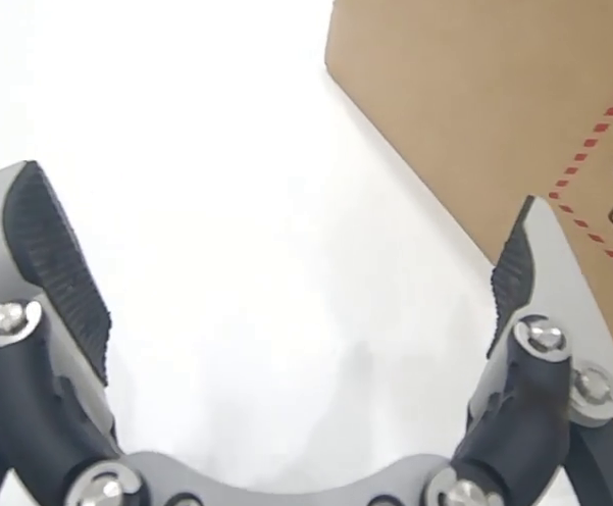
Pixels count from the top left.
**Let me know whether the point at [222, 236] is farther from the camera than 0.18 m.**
yes

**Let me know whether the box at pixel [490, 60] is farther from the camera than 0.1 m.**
yes

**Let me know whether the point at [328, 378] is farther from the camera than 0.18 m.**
yes

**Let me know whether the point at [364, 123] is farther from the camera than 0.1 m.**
yes

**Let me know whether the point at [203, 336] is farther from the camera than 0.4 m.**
no

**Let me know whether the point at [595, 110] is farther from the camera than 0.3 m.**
no

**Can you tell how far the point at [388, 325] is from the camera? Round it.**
0.25 m

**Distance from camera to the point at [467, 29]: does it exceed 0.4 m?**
no

